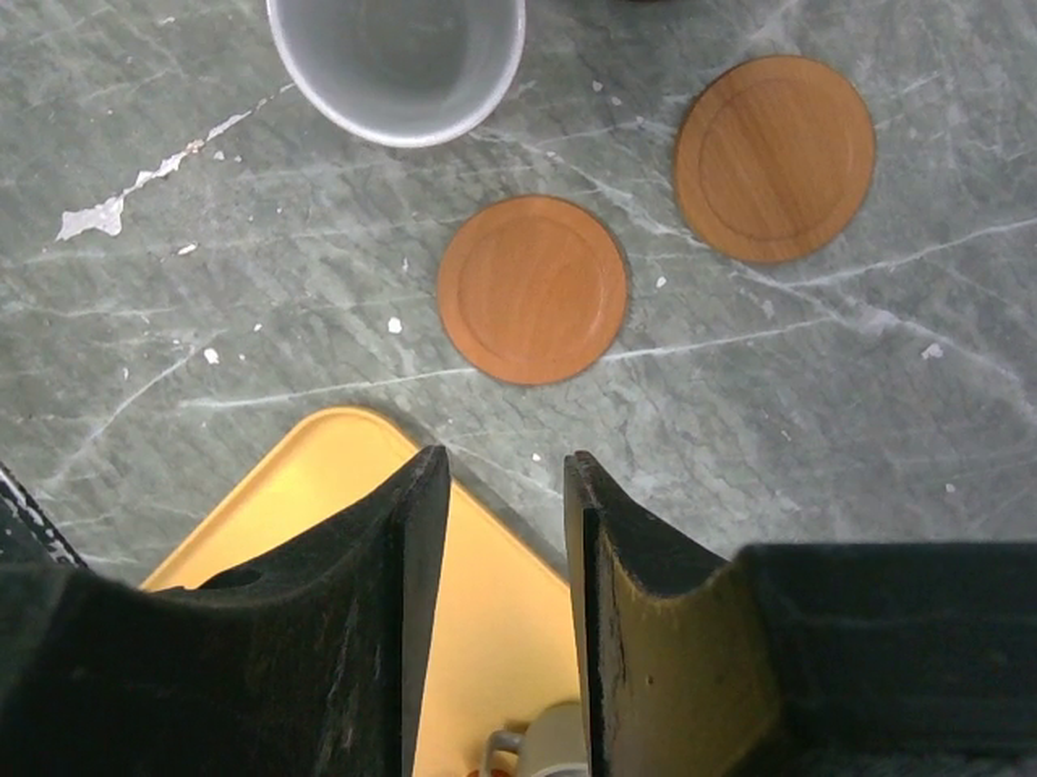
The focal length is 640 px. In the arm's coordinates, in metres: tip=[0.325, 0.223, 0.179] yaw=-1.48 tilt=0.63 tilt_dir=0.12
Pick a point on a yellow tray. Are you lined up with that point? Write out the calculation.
Yellow tray: at (503, 659)
Where the gripper would land, going straight down: (532, 335)
Gap right in the picture ~ -0.015 m
Gap up in the picture ~ -0.186 m
Picture right, in the arm's axes = (cos(yaw), sin(yaw)) = (cos(-1.48), sin(-1.48)) = (0.091, -0.996)
Picture up, in the arm's axes = (-sin(yaw), cos(yaw)) = (0.996, 0.091)
Move = gap right * picture right + gap up * picture up = -0.015 * (0.091, -0.996) + (-0.186) * (0.996, 0.091) = (-0.187, -0.002) m
Target = tip + move = (0.325, 0.223) + (-0.187, -0.002) = (0.138, 0.221) m
Length of the move = sqrt((-0.187)**2 + (-0.002)**2) = 0.187 m
Lined up (within 0.02 m)? 0.187 >= 0.02, so no
